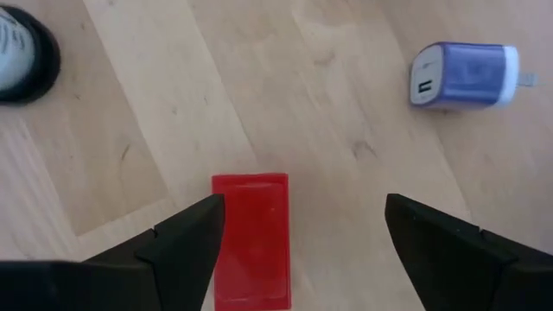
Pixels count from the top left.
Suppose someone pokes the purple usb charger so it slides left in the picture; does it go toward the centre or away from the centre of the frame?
Toward the centre
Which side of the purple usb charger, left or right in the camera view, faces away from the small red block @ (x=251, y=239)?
Right
